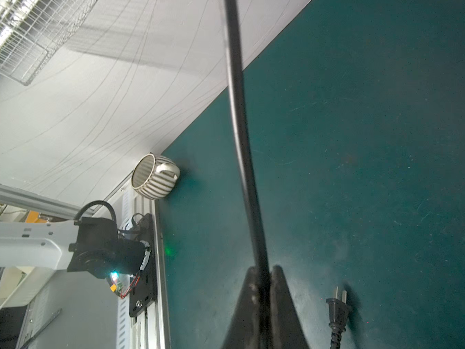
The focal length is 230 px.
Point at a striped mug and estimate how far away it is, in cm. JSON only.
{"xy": [155, 173], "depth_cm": 54.4}
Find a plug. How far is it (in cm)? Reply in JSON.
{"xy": [339, 308], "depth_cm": 28.2}
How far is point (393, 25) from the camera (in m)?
0.444
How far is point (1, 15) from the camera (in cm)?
43.5
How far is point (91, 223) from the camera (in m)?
0.432
